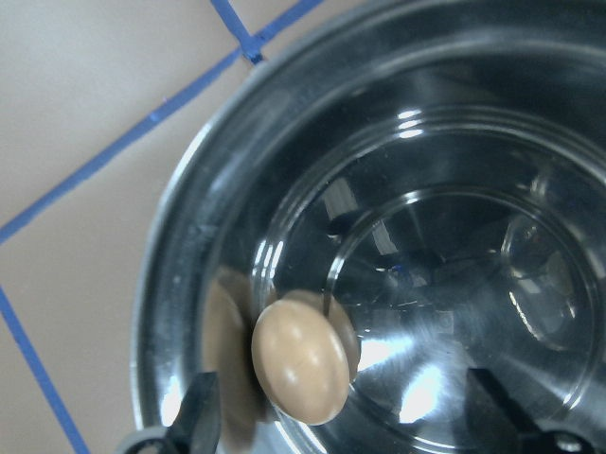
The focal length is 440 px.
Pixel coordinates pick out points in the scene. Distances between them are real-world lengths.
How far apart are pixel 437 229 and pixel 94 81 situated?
0.27 metres

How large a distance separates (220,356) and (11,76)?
0.966 ft

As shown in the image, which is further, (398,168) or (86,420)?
(86,420)

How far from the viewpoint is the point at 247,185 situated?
192 mm

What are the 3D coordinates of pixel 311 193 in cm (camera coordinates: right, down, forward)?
(0.2, -1.7, 22.0)

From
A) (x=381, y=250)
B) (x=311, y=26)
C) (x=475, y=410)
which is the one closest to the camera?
(x=475, y=410)

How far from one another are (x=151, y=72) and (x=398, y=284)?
230 millimetres

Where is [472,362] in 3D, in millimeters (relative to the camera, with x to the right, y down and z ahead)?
(89, 74, 237)

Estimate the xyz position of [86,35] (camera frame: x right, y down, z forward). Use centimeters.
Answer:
(-16.6, -14.3, 32.8)

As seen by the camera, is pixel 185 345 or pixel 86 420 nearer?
pixel 185 345

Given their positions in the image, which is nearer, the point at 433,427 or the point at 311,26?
the point at 433,427

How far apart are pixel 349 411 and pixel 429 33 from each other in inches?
7.60

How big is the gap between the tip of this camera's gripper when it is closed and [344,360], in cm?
5.2

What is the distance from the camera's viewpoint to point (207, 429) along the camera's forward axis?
131 mm

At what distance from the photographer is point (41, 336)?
32.1 cm

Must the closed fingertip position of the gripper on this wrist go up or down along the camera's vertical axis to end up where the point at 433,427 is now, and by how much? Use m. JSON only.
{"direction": "down", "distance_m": 0.051}

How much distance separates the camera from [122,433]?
30.6 centimetres

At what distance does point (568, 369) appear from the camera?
22.8 centimetres

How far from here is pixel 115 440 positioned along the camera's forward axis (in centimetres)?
30.6

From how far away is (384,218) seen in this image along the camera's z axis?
242mm

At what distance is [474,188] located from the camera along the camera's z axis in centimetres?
23.5

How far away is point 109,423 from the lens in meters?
0.31

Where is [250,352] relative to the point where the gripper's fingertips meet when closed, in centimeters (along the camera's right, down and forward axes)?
(-3.9, 0.3, 5.3)

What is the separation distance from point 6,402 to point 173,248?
0.834 ft

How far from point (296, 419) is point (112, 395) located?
6.60 inches

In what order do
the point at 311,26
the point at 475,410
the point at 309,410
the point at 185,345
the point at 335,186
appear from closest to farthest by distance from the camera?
the point at 475,410, the point at 185,345, the point at 309,410, the point at 335,186, the point at 311,26

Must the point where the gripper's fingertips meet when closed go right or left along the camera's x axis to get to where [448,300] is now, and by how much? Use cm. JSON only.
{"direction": "right", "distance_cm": 6.6}
